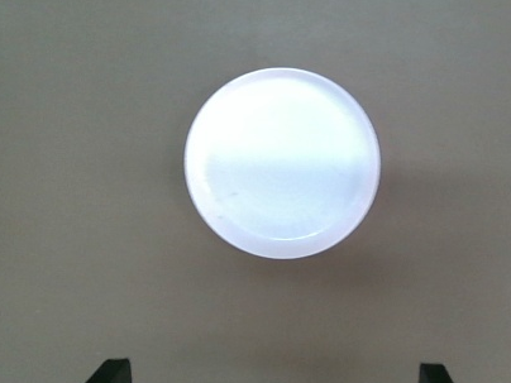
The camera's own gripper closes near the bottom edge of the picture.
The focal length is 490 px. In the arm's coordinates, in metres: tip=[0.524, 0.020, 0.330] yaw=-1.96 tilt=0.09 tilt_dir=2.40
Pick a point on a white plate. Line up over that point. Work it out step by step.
White plate: pixel (281, 147)
Going straight down, the gripper lands at: (307, 191)
Offset right in the image ≈ -0.025 m
Offset up in the image ≈ 0.044 m
Image right, in the arm's axes = (cos(yaw), sin(yaw)) = (cos(-1.96), sin(-1.96)) = (-0.379, -0.925)
Image up, in the arm's axes = (-sin(yaw), cos(yaw)) = (0.925, -0.379)
Move = offset right × image right + offset up × image up = -0.025 × (-0.379, -0.925) + 0.044 × (0.925, -0.379) = (0.050, 0.006) m
New position = tip + move = (0.524, 0.020) + (0.050, 0.006) = (0.574, 0.026) m
Length of the move = √(0.050² + 0.006²) = 0.050 m
Lined up already (within 0.02 m)? 0.050 ≥ 0.02, so no
